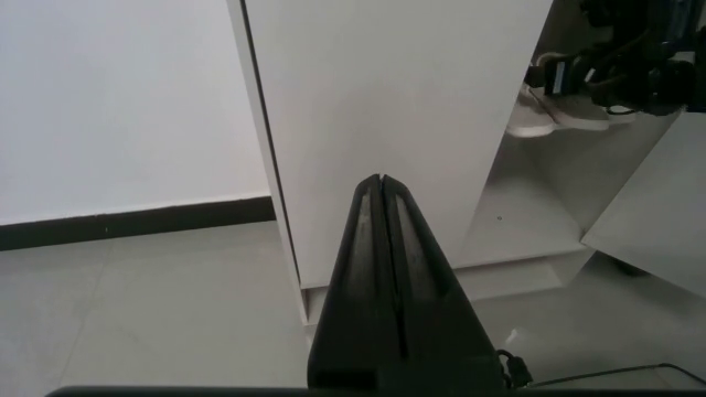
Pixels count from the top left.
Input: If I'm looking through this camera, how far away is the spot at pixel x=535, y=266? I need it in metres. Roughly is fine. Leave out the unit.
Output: 0.68
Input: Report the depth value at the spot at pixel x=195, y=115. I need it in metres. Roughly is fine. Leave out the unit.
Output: 0.57
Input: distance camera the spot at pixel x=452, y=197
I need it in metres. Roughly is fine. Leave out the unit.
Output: 0.42
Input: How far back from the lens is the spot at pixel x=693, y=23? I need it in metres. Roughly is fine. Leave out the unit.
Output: 0.27
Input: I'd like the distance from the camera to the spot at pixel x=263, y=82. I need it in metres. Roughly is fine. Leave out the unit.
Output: 0.28
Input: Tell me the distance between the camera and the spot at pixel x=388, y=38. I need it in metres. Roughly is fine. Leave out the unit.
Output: 0.27
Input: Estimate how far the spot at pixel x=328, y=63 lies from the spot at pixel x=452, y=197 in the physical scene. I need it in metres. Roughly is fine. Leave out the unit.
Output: 0.22
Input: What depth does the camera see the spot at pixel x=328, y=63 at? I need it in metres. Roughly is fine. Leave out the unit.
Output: 0.28
